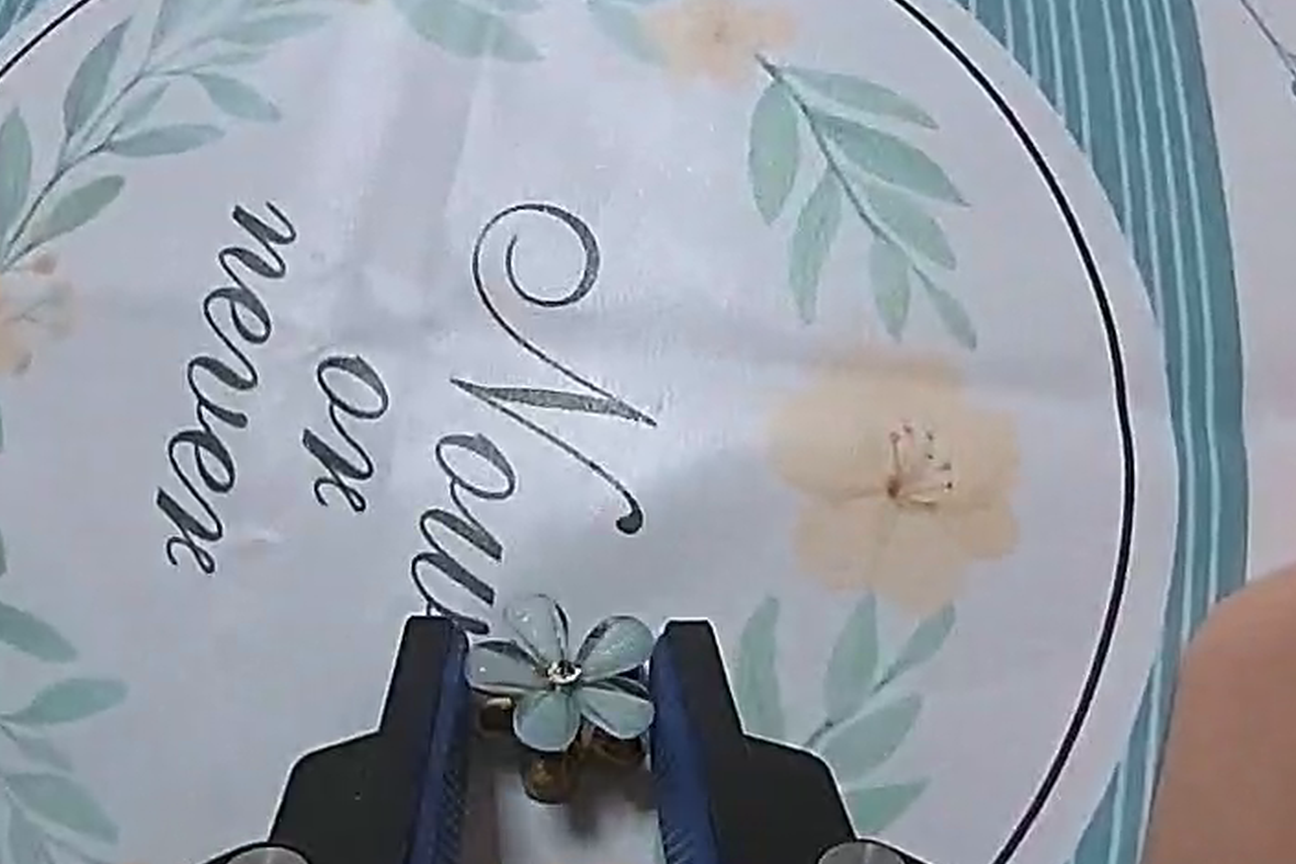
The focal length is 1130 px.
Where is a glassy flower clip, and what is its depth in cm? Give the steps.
Location: (568, 695)
Edge pixels: (528, 598), (611, 758)
Span in pixels = sqrt((611 - 528)^2 + (758 - 598)^2) = 180 px
Real span: about 2.2 cm
Depth = focal length * real span / span in pixels = 1130 * 2.2 / 180 = 13.8 cm
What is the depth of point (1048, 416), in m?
0.136
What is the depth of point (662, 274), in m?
0.149
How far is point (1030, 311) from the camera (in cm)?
14.1
